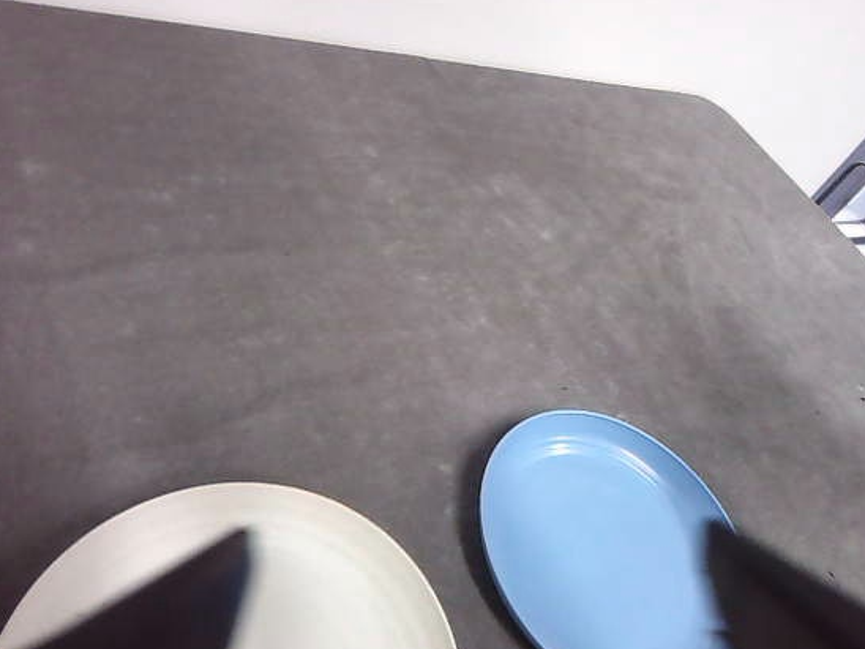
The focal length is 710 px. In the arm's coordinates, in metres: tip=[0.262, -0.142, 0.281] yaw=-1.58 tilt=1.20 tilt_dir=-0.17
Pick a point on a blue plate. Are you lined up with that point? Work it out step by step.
Blue plate: pixel (592, 512)
Spot straight below the gripper: below the picture
Error right in the picture ~ 0.177 m
Error up in the picture ~ 0.216 m
Picture right, in the arm's axes = (cos(yaw), sin(yaw)) = (cos(-1.58), sin(-1.58)) = (-0.009, -1.000)
Picture up, in the arm's axes = (-sin(yaw), cos(yaw)) = (1.000, -0.009)
Move = error right * picture right + error up * picture up = 0.177 * (-0.009, -1.000) + 0.216 * (1.000, -0.009) = (0.214, -0.179) m
Goal = tip + move = (0.262, -0.142) + (0.214, -0.179) = (0.476, -0.321) m
Length of the move = sqrt(0.214**2 + (-0.179)**2) = 0.279 m
Lined up (within 0.02 m)? 0.279 >= 0.02, so no
